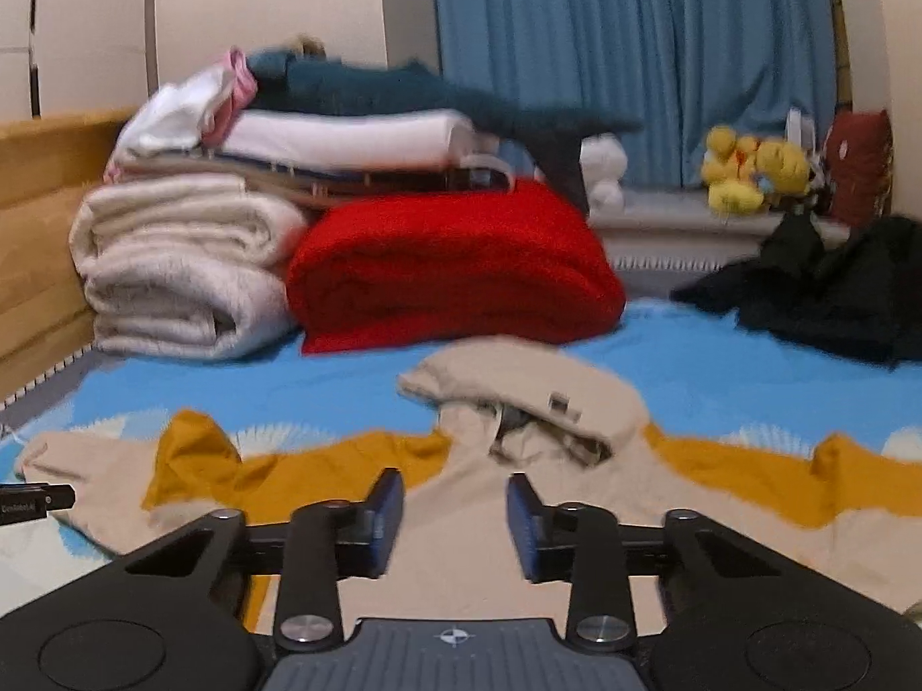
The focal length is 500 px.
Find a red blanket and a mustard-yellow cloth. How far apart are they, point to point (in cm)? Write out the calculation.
Red blanket: pixel (391, 270), depth ≈ 79.2 cm
Mustard-yellow cloth: pixel (197, 464), depth ≈ 48.5 cm
Gap in the image plane ≈ 31.3 cm
Depth gap = 79.2 − 48.5 = 30.7 cm
Distance = √(gap in the image plane² + depth gap²) = √(31.3² + 30.7²) = 43.8 cm
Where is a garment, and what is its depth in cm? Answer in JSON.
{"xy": [883, 298], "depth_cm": 66.0}
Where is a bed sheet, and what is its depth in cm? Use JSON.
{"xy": [712, 379], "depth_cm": 68.1}
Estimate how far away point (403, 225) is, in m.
0.770
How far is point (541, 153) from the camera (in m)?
0.899
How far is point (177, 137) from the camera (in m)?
0.843
